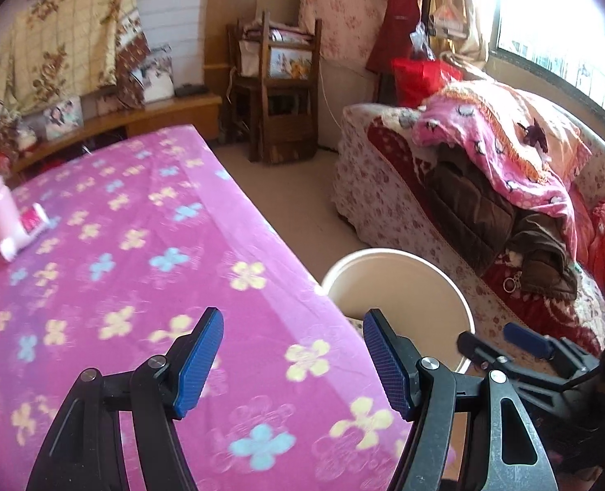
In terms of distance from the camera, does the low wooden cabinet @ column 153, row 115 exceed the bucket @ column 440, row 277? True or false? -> true
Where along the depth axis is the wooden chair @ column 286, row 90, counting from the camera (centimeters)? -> Maybe 124.4 centimeters.
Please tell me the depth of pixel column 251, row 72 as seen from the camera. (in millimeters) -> Roughly 1172 millimeters.
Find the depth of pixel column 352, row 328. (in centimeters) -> Roughly 22.5 centimeters.
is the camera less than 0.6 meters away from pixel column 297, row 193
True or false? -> false
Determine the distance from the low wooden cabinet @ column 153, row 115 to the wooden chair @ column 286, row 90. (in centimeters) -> I'd say 74.6 centimeters.
